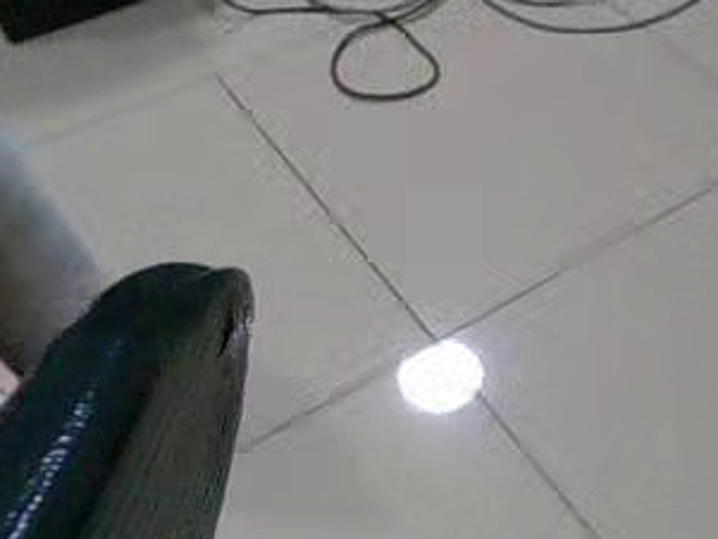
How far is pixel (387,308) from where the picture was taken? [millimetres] 1030 millimetres
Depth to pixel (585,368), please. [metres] 0.954 metres
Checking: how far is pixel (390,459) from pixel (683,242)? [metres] 0.404 metres
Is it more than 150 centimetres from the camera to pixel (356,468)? No
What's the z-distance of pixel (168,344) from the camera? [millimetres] 81 millimetres
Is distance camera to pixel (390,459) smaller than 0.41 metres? No
